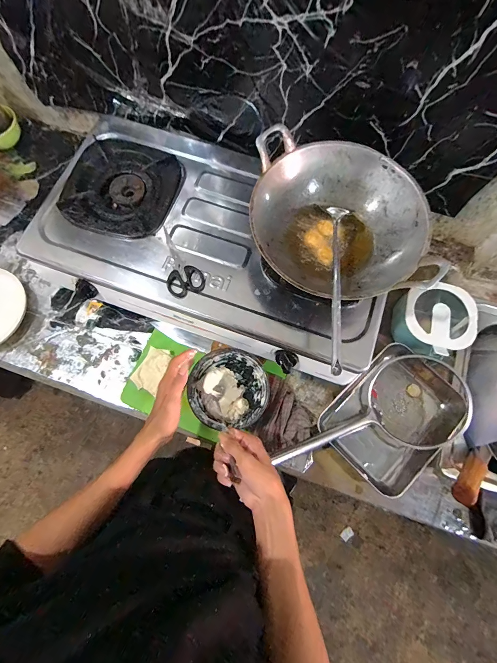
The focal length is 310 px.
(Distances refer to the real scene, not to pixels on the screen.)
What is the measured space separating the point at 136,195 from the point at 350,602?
148.8cm

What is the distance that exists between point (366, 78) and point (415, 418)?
0.607m

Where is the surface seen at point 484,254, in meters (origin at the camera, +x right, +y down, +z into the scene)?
(0.517, -0.167, 0.682)

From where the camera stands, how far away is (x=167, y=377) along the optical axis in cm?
48.8

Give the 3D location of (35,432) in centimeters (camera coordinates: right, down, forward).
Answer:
(-89.1, 42.5, 129.6)

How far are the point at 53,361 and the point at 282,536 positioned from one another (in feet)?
1.814

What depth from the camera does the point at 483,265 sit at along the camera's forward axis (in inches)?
26.33

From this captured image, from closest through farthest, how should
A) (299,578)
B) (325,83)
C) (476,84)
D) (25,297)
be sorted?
(299,578)
(476,84)
(325,83)
(25,297)

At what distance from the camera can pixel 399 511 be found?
578mm

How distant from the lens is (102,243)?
593 millimetres

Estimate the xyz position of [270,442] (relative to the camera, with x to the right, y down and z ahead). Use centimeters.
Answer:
(4.0, 20.5, 57.0)

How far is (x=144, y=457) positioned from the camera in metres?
0.444

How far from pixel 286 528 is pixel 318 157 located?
0.593m

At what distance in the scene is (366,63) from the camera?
0.469 m

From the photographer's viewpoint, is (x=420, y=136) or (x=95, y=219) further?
(x=95, y=219)

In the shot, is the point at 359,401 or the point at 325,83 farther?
the point at 359,401

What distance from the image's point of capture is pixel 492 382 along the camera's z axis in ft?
1.964

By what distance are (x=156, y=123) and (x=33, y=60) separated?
0.264 metres

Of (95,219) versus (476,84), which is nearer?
(476,84)

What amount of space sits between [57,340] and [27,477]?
940mm

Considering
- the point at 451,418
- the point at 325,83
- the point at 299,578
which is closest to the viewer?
the point at 299,578

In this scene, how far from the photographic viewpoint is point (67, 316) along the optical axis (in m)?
0.673

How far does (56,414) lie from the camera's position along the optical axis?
52.06 inches
